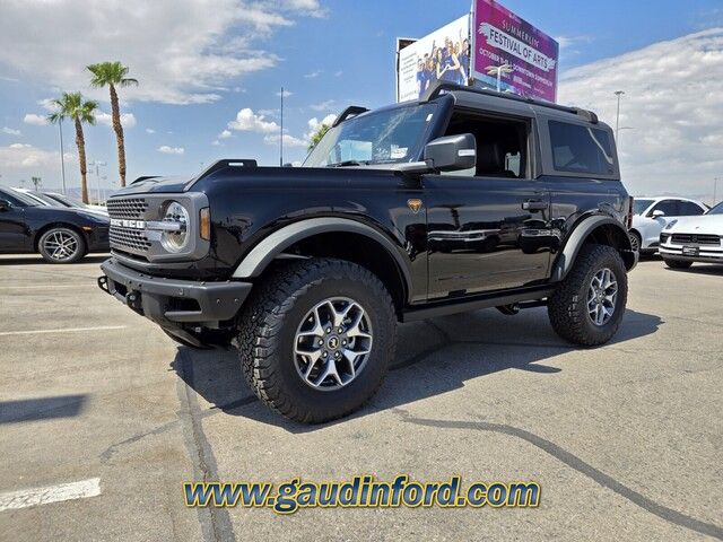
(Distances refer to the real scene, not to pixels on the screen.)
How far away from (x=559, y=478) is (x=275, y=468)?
1275mm

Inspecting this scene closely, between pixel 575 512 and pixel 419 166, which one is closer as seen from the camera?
pixel 575 512

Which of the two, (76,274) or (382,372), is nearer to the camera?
(382,372)

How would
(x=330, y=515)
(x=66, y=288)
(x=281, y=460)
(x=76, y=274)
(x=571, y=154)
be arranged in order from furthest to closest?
1. (x=76, y=274)
2. (x=66, y=288)
3. (x=571, y=154)
4. (x=281, y=460)
5. (x=330, y=515)

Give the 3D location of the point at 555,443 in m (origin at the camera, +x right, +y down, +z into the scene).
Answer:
(0.98, 0.88, 2.61)

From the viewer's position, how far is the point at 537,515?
6.63ft

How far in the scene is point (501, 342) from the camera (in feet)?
14.8

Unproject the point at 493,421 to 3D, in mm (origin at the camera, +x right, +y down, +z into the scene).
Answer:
(731, 838, 2852)

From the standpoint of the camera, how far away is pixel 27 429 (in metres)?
2.68

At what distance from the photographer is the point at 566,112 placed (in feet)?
14.6

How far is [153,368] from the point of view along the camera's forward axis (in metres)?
3.69

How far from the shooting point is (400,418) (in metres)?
2.88

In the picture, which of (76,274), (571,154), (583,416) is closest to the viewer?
(583,416)

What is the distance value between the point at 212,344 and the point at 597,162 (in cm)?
369

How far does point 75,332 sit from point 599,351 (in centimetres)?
456

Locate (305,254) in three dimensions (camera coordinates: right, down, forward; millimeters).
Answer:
(-333, -98, 3057)

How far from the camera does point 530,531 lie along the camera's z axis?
1925mm

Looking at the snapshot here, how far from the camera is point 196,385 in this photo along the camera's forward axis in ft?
11.0

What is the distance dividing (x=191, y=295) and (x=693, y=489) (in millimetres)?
2402

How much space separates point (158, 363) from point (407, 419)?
2.01 m

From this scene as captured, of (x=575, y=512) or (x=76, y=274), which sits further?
(x=76, y=274)

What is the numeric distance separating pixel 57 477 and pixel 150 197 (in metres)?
1.43

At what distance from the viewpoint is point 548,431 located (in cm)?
273
